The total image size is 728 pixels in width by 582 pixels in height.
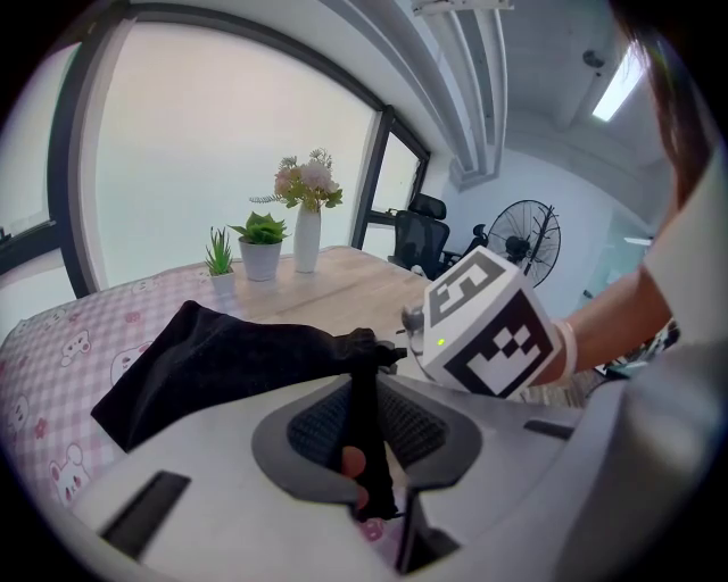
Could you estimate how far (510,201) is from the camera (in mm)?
1953

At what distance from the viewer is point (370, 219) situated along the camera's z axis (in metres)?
1.48

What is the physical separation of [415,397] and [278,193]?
43.8 cm

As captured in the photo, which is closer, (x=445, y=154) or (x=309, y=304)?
(x=309, y=304)

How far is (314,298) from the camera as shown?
1.278ft

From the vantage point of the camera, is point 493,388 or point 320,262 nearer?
point 493,388

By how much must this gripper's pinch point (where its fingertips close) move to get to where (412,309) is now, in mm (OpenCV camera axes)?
(31, -38, 23)

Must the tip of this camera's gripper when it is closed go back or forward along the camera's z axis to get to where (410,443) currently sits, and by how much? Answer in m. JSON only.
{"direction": "back", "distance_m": 0.040}

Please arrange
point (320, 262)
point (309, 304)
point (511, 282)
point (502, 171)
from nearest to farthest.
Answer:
point (511, 282) < point (309, 304) < point (320, 262) < point (502, 171)

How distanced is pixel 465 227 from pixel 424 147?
1441mm

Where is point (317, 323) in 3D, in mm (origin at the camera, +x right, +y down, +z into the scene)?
(-86, 63, 318)

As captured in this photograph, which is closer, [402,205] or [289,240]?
[289,240]

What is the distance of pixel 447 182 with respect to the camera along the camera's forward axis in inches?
67.58

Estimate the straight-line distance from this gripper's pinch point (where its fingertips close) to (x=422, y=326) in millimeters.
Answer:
49

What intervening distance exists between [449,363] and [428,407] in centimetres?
2.3

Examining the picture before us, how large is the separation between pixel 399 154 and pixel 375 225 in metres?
0.74

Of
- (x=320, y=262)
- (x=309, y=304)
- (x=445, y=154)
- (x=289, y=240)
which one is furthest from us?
(x=445, y=154)

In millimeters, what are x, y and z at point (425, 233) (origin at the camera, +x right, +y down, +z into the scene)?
(544, -492, 1402)

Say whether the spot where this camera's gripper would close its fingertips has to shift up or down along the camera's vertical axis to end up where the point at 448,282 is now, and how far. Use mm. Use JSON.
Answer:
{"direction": "up", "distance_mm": 59}

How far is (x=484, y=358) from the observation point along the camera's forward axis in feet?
0.22

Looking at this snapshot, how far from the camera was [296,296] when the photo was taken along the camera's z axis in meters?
0.38

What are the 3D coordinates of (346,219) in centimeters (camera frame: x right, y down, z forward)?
(-13.5, -56.2, 131.1)

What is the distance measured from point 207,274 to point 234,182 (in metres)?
0.58

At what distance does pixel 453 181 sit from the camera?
6.423ft

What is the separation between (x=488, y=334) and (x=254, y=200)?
0.51 meters

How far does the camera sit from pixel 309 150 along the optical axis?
0.82 metres

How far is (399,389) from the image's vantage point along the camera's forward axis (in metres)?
0.09
